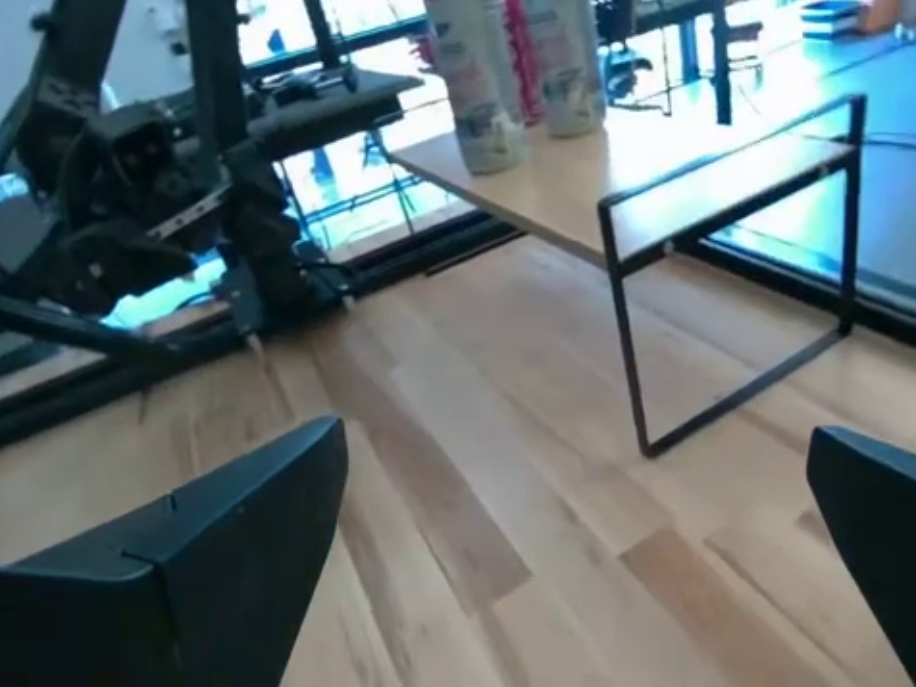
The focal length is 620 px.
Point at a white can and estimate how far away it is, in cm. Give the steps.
Pixel: (472, 54)
Edge pixels: (447, 85), (512, 75)
Apparent size = sqrt((512 - 447)**2 + (85 - 75)**2) = 66 px
True size ~ 5.2 cm
Depth = focal length * true size / apparent size = 620 * 5.2 / 66 = 48.8 cm
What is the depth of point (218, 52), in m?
0.579
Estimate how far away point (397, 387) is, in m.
0.553
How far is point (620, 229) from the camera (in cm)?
34.4
